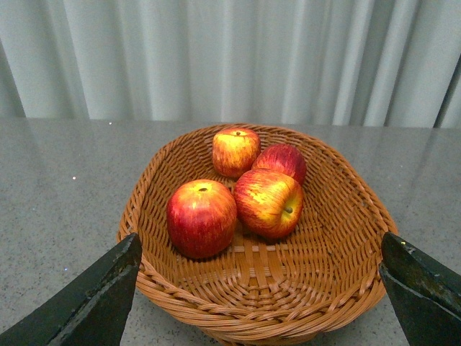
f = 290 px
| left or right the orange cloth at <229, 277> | No orange cloth in view |
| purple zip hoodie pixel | No purple zip hoodie visible |
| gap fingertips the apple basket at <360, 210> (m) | 0.21 |
